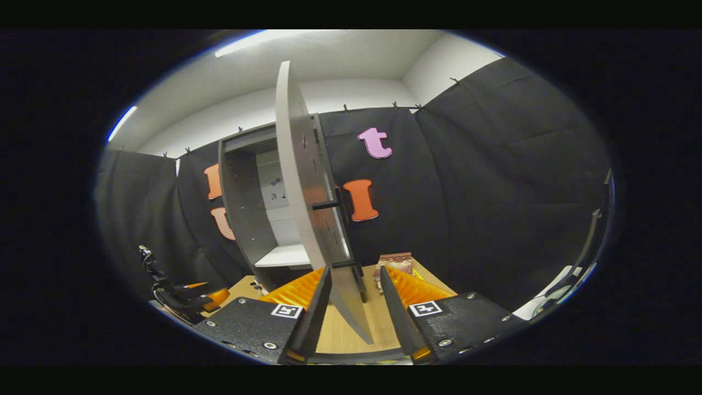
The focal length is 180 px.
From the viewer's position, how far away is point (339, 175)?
979mm

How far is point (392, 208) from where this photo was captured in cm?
101.3

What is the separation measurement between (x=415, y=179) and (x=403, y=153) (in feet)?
0.642

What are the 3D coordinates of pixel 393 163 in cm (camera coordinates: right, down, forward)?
(24.7, -25.9, 100.8)

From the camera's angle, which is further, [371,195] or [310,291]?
[371,195]

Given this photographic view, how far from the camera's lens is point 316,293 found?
3.81 inches

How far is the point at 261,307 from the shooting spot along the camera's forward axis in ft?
0.218

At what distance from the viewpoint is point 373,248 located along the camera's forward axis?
102.1 centimetres

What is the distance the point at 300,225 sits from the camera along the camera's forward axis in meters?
0.170

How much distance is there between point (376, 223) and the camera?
101.1cm

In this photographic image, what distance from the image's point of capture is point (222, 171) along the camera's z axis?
50.8 centimetres

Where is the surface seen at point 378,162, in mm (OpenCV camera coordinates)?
(155, -262, 1000)

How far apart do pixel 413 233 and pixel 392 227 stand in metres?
0.153

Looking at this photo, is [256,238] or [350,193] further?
[350,193]

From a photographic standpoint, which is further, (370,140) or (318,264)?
(370,140)

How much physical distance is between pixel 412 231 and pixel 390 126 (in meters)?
0.769

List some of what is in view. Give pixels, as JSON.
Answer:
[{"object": "door", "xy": [299, 192]}]

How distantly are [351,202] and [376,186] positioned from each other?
0.597ft
